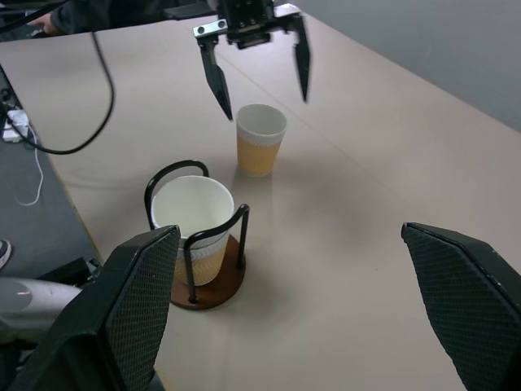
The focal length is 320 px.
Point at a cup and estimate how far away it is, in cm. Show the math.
Pixel: (261, 124)
Opposite edges: (261, 104), (261, 176)
Size in pixels = 176 − 104 = 72 px
True size ≈ 9.8 cm
Depth = focal length × true size ÷ size in pixels = 320 × 9.8 ÷ 72 = 43.6 cm
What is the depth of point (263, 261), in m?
0.370
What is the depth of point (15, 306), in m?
0.446
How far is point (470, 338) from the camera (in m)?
0.072
